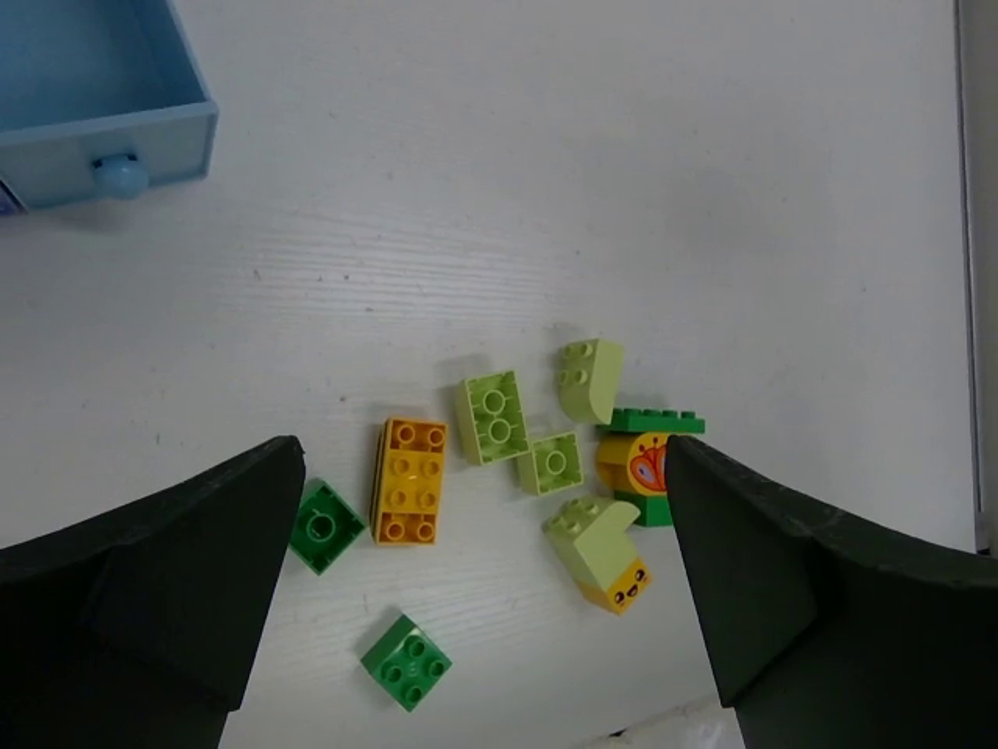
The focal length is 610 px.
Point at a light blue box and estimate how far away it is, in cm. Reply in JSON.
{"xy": [113, 133], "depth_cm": 20.8}
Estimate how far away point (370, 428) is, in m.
0.319
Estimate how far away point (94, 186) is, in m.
0.250
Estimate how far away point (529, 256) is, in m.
0.369
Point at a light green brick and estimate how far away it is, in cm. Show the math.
Position in the image: (590, 370)
Edges: (579, 422), (596, 339)
Size in the image = sqrt((596 - 579)^2 + (422 - 339)^2) = 85 px
Physical size ≈ 5.1 cm
Depth = focal length * physical size / size in the image = 610 * 5.1 / 85 = 36.6 cm
